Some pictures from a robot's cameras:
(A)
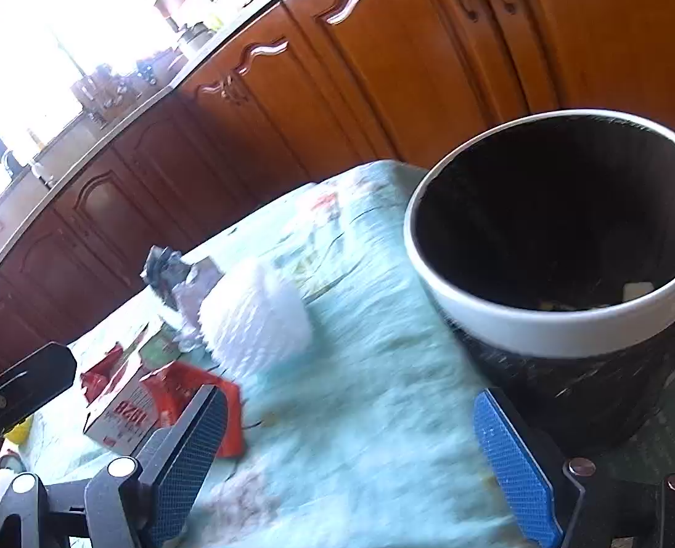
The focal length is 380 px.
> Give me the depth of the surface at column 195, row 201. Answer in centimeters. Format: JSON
{"value_cm": 150.9}
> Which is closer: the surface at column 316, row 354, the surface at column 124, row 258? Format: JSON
{"value": "surface at column 316, row 354"}
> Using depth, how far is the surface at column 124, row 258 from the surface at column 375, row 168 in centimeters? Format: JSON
{"value_cm": 134.9}
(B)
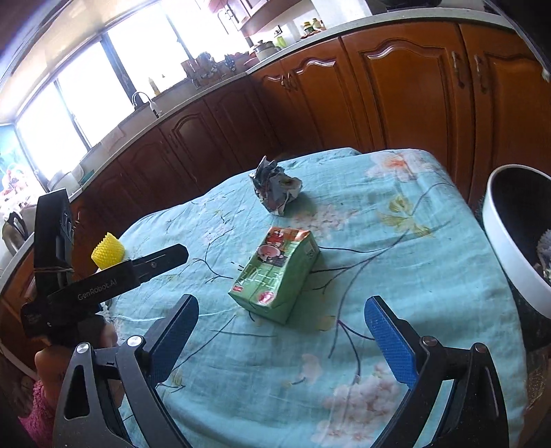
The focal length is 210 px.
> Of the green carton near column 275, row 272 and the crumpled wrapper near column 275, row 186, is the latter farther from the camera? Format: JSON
{"value": true}
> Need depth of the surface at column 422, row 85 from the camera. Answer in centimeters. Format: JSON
{"value_cm": 40.8}
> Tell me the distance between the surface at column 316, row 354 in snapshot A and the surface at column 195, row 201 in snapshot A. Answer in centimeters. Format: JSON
{"value_cm": 145.6}
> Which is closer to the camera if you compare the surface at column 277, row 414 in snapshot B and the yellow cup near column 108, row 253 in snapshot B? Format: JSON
{"value": "surface at column 277, row 414 in snapshot B"}
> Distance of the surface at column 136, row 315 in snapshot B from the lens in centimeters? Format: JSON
{"value_cm": 25.8}
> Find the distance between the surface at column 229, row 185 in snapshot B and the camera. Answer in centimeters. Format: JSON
{"value_cm": 41.0}
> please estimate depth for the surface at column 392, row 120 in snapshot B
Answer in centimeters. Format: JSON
{"value_cm": 61.5}
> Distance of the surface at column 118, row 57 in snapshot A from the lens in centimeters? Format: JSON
{"value_cm": 151.8}
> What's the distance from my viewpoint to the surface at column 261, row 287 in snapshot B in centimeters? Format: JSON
{"value_cm": 17.0}
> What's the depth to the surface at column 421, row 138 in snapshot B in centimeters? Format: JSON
{"value_cm": 55.7}
